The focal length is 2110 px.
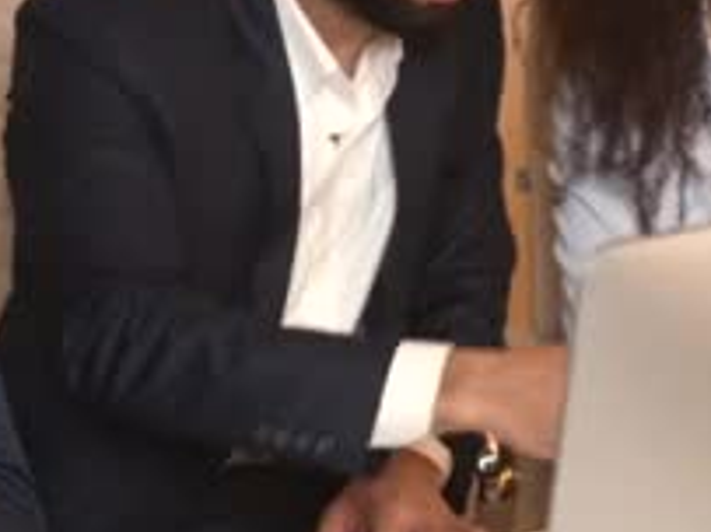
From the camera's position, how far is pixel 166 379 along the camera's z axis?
60.6 inches

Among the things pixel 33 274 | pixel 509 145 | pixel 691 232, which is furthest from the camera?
pixel 509 145

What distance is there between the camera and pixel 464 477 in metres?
1.83

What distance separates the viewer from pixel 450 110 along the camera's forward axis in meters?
1.82

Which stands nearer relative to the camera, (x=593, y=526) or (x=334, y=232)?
(x=593, y=526)

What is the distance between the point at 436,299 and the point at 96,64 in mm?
451

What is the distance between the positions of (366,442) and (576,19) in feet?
1.77

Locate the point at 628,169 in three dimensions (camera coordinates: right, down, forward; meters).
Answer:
(0.23, -0.08, 1.79)

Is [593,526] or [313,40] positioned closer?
[593,526]

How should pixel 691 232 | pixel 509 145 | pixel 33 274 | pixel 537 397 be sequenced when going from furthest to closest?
pixel 509 145 → pixel 33 274 → pixel 537 397 → pixel 691 232

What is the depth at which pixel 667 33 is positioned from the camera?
1.81 m

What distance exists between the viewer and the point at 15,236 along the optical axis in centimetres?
171

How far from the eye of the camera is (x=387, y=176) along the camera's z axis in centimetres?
180

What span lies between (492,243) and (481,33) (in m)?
0.20

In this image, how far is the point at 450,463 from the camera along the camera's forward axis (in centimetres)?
178

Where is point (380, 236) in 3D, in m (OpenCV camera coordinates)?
(0.02, -0.03, 1.81)

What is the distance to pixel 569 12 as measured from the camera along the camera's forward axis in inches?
73.1

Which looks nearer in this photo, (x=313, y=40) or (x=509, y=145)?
(x=313, y=40)

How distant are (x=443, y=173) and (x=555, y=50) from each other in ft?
0.48

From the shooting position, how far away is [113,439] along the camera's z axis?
5.64 feet

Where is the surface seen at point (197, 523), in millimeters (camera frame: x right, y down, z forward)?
(-132, 216, 1771)

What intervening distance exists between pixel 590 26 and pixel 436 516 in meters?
0.54

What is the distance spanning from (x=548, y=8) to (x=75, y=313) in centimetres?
55
